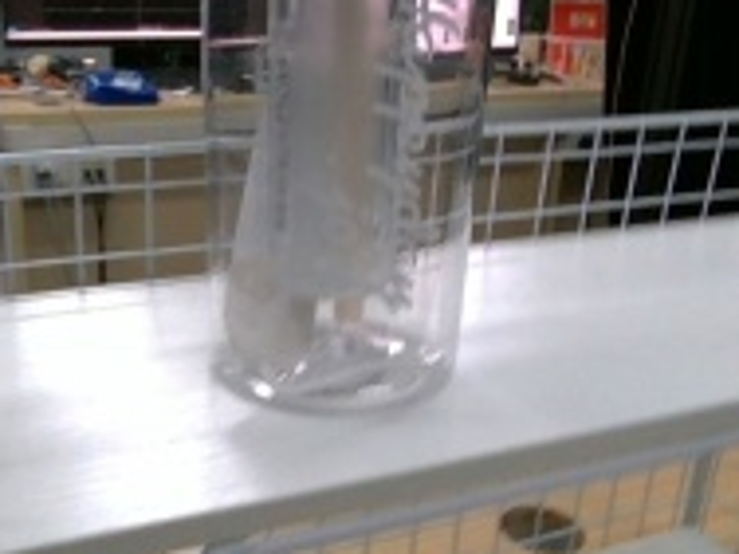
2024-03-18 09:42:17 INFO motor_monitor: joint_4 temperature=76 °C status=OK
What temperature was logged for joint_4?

76 °C

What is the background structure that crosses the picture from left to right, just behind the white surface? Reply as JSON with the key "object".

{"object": "white wire grid"}

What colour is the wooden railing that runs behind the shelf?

It's white wire mesh, not wood.

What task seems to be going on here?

Possibly handling a clear container on a shelf

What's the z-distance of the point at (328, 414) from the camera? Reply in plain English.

The range from the camera to the point at (328, 414) is 22.5 centimetres.

